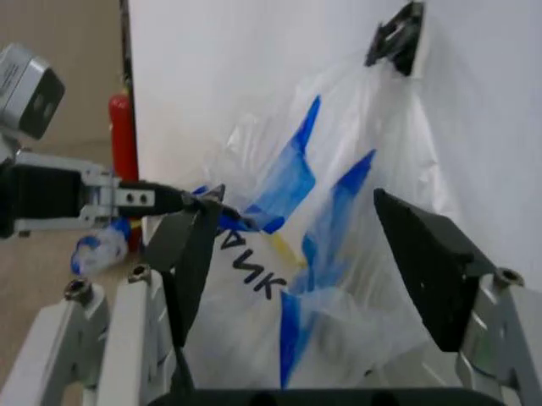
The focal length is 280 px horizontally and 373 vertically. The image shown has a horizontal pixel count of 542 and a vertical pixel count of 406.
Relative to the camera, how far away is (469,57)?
275 mm

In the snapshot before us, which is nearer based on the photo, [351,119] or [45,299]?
[351,119]

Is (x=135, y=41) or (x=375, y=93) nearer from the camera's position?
(x=375, y=93)

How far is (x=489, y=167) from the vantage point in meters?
0.277

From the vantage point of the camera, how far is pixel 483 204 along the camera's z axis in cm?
28.3

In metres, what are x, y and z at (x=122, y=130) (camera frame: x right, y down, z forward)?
(-0.490, -0.187, 0.920)

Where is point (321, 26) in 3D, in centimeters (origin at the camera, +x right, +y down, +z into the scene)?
(7.5, -18.8, 38.3)

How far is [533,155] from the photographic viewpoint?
9.97 inches

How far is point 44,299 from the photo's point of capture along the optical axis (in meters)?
0.827

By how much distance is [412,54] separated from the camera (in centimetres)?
28.4

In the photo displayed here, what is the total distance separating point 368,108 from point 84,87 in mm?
2007

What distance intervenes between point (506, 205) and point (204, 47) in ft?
1.751

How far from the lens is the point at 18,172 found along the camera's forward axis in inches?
6.59

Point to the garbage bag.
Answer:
[330, 228]

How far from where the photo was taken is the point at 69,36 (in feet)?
5.435

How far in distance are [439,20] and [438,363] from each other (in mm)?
277

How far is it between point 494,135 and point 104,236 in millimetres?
998

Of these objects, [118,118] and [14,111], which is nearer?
[14,111]
